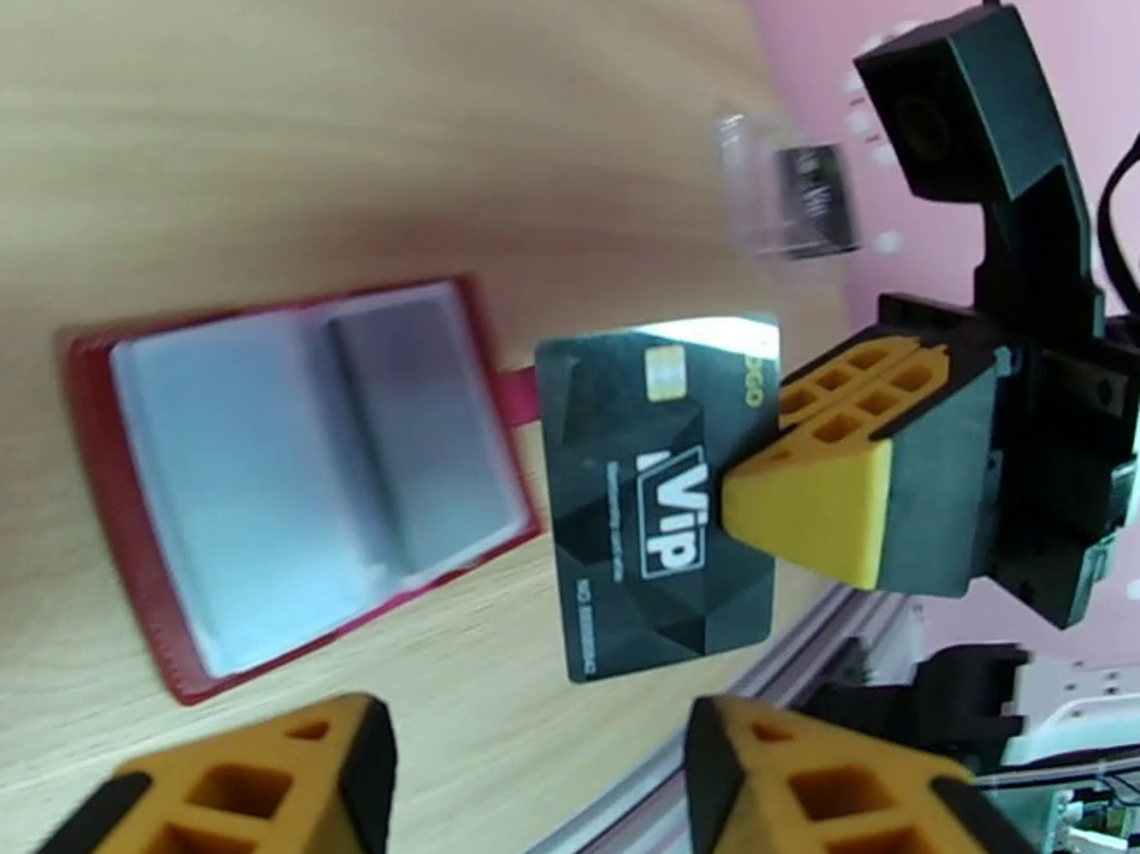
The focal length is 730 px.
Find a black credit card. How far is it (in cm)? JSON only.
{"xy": [652, 409], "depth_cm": 15.2}
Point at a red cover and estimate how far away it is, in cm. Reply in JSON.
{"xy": [93, 399], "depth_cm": 16.6}
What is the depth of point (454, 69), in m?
0.304
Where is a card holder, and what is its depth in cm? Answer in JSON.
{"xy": [303, 464], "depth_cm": 20.7}
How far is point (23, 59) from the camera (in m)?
0.163
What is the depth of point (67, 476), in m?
0.161
